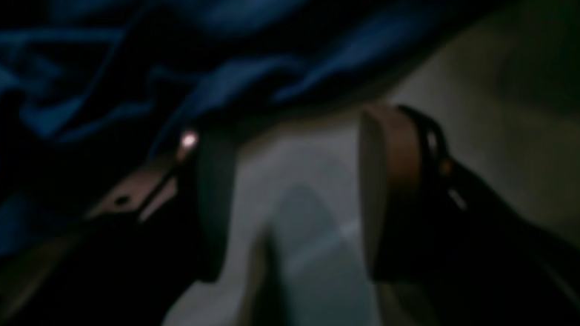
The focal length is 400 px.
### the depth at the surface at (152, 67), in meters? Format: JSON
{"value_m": 0.138}

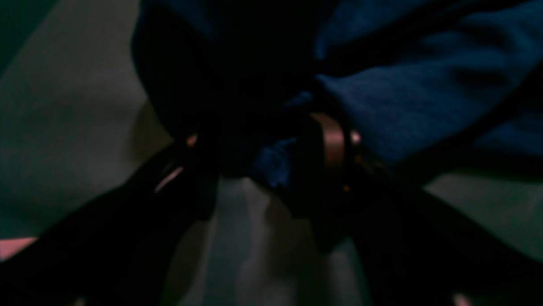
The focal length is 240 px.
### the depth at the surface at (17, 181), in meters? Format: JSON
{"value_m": 0.141}

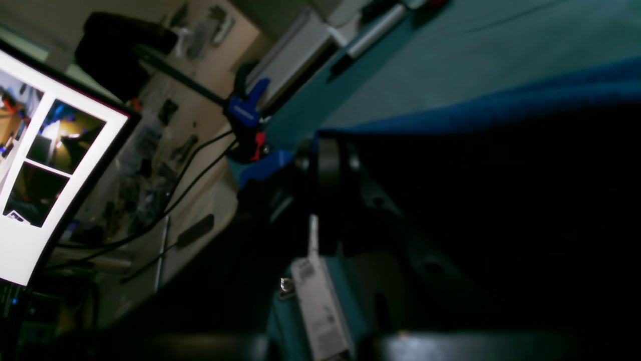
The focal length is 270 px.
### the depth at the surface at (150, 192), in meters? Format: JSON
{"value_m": 0.723}

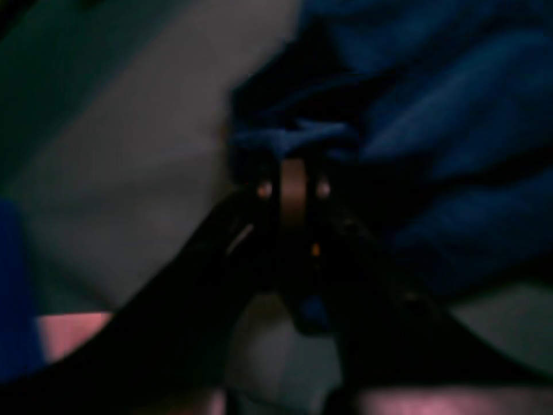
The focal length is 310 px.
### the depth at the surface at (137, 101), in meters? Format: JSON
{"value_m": 0.209}

